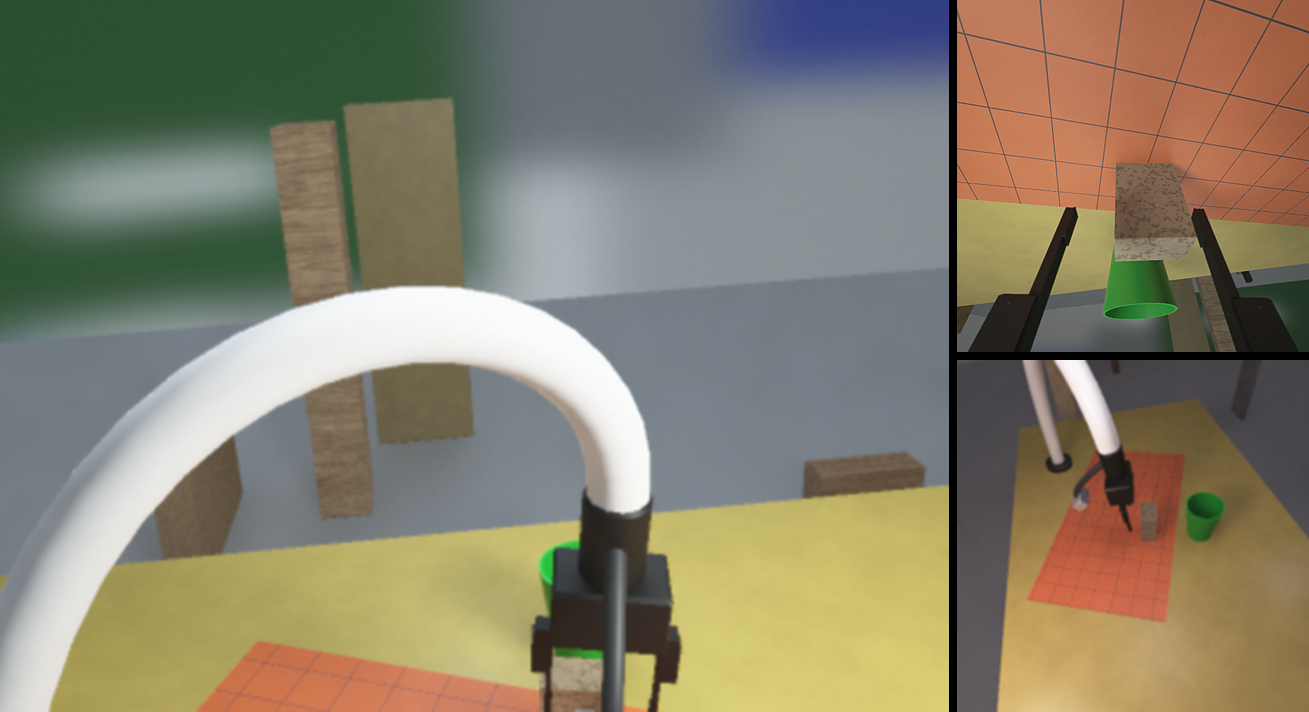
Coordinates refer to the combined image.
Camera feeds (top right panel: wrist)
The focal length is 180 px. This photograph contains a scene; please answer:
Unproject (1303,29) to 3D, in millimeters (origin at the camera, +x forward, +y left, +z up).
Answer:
(120, -114, 98)

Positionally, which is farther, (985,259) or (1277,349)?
(985,259)

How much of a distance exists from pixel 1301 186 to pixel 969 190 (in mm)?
406

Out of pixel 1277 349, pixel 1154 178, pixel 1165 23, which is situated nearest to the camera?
pixel 1277 349

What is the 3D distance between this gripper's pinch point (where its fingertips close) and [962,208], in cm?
24.5

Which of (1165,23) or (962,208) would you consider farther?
(962,208)

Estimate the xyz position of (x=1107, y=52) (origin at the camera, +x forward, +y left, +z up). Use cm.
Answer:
(12.3, 1.7, 8.4)

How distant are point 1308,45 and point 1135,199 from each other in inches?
6.57

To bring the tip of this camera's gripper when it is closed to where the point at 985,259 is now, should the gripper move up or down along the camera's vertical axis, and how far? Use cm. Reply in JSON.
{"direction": "down", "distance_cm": 12.9}

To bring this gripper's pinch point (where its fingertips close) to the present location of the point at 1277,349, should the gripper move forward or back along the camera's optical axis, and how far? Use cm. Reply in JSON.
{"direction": "back", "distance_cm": 5.5}

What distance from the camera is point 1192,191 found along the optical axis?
8.94 inches

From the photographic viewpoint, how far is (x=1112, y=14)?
0.110 metres

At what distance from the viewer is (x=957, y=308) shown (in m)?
1.269

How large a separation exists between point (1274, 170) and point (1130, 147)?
173mm

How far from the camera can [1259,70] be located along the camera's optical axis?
0.136m

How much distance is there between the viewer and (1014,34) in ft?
0.372

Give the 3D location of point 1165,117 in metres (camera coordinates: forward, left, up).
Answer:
(0.157, -0.028, 0.051)

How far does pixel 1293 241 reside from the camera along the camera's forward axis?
0.347 metres

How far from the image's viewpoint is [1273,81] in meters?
0.141

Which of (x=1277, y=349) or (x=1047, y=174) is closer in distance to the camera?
(x=1277, y=349)

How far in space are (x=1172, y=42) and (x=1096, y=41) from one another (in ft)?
0.168

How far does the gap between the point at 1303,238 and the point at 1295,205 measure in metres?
0.140

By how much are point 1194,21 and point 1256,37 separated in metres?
0.045

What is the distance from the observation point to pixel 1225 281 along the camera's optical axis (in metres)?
0.075

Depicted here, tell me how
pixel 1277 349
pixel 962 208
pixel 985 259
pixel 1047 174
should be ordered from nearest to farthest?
pixel 1277 349 → pixel 1047 174 → pixel 962 208 → pixel 985 259

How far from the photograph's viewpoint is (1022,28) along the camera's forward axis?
0.111 m

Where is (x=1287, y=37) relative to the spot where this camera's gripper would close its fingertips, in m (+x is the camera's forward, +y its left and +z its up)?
(0.010, -0.104, 0.117)
